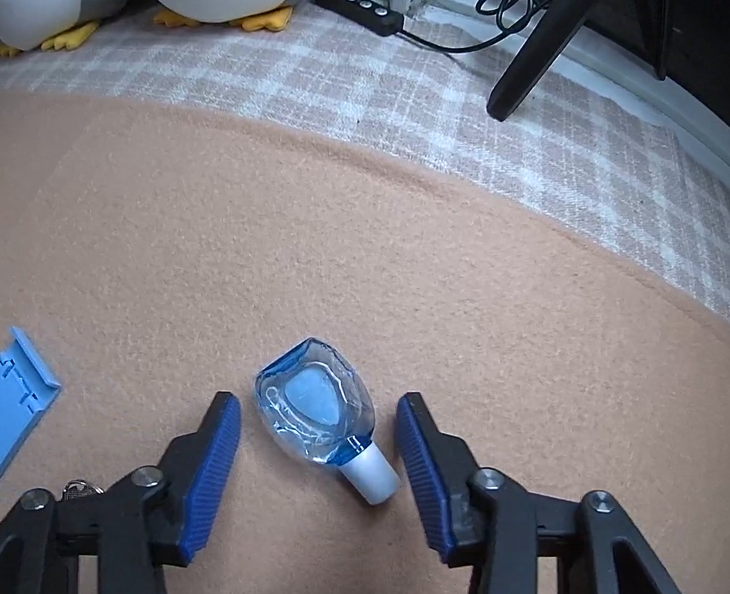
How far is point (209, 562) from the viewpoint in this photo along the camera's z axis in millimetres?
104

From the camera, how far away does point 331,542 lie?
4.43 inches

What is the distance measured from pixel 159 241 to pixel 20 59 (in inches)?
11.41

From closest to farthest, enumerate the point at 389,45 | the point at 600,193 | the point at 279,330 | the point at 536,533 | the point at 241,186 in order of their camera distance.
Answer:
the point at 536,533, the point at 279,330, the point at 241,186, the point at 600,193, the point at 389,45

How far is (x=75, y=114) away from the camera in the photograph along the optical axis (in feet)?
0.560

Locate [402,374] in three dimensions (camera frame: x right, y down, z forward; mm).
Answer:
(13, 27, 136)

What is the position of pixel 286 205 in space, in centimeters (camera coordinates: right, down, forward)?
(-3.2, -3.7, 15.6)

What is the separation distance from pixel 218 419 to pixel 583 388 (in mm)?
136

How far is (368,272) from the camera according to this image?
0.149 m

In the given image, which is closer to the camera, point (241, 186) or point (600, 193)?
point (241, 186)

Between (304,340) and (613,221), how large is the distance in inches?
6.62

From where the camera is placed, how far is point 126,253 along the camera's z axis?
0.141 m

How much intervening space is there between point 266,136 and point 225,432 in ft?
0.437

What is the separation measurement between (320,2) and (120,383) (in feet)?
0.891

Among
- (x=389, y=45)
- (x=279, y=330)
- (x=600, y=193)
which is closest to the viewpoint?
(x=279, y=330)

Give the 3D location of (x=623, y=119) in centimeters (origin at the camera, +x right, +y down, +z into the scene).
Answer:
(18.9, -12.4, 21.7)

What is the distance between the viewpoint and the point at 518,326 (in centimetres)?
14.8

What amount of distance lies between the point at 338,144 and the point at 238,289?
82 millimetres

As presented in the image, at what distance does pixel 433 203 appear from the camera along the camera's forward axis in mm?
164

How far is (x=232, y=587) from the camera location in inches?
4.00

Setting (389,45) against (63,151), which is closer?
(63,151)

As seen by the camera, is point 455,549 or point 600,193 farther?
point 600,193

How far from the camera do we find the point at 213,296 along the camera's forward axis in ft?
0.456
